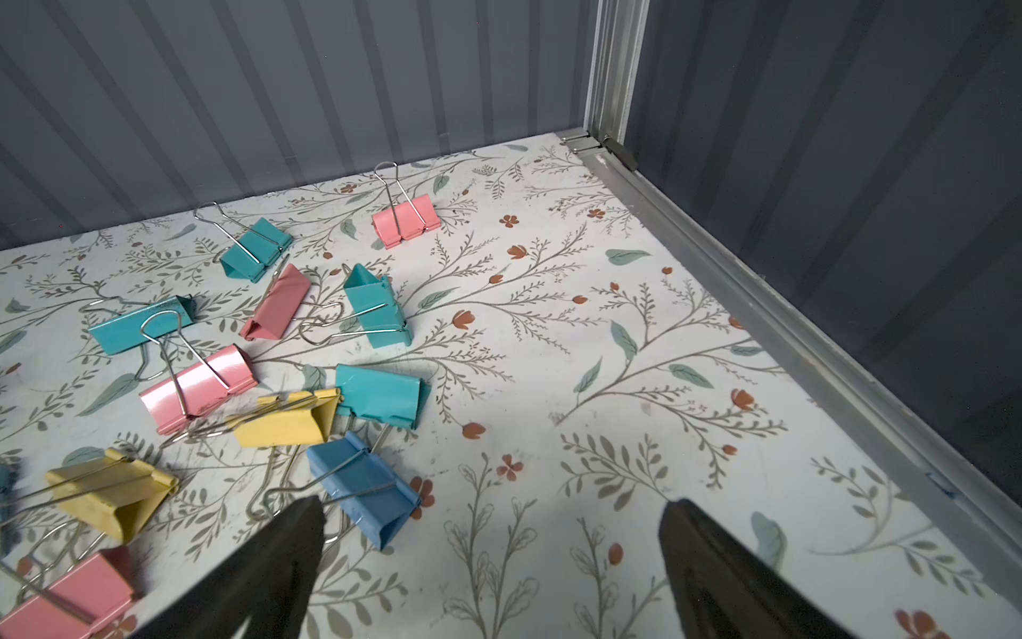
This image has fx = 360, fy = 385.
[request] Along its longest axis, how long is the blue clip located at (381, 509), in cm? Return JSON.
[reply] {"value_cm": 5.3}
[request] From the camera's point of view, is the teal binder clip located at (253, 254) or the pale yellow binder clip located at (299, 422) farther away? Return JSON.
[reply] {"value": "teal binder clip"}
